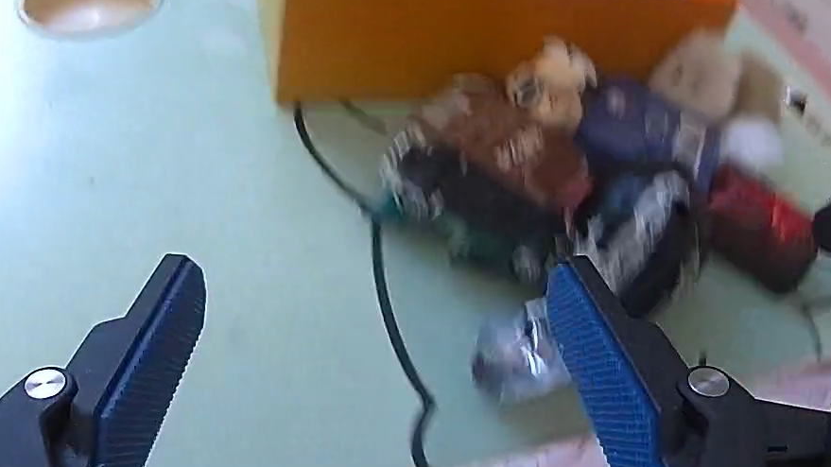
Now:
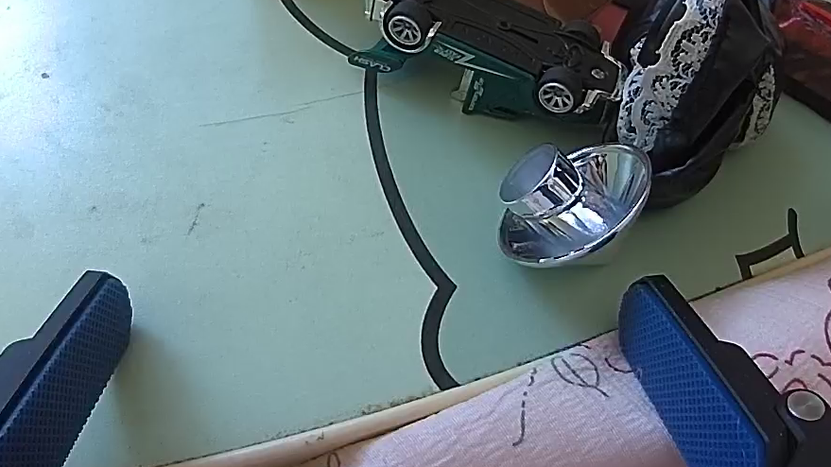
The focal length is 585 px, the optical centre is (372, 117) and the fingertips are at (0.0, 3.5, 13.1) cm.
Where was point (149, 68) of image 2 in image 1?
[186, 191]
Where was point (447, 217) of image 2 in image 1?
[433, 350]
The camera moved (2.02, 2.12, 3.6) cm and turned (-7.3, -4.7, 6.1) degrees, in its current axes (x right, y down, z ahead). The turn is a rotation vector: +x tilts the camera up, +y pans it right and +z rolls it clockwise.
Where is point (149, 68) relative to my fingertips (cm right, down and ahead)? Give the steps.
In image 1: (186, 191)
Lens distortion: small
With the camera's turn undone = (186, 191) rotated by (7.3, 4.7, -6.1) degrees = (244, 132)
Disparity in x = 244 − 149 = 95 px
Pixels from centre = 244 − 372 = -128 px
Depth = (focal length × move right − pixels from centre × move ahead) ÷ disparity = (585 × 2.02 − (-128) × 3.6) ÷ 95 = (1181.7 − (-460.8)) ÷ 95 = 1642.5 ÷ 95 = 17.3 cm
Right of the camera ≈ -7.0 cm
Down from the camera ≈ -1.5 cm
Offset = (right, down, depth) − fingertips = (-7.0, -1.5, 17.3) − (0.0, 3.5, 13.1) = (-7.0, -5.0, 4.2) cm
Between the fingers? no
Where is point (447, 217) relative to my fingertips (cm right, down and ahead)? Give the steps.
In image 1: (433, 350)
Lens distortion: too large to triangulate
Depth ≈ 13.4 cm
Right of the camera = (x − centre x) × depth ÷ focal length = (447 − 372) × 13.4 ÷ 585 = 1.7 cm
Down from the camera = (y − centre y) × depth ÷ focal length = (217 − 117) × 13.4 ÷ 585 = 2.3 cm
Offset = (right, down, depth) − fingertips = (1.7, 2.3, 13.4) − (0.0, 3.5, 13.1) = (1.7, -1.2, 0.3) cm
Between the fingers? maybe
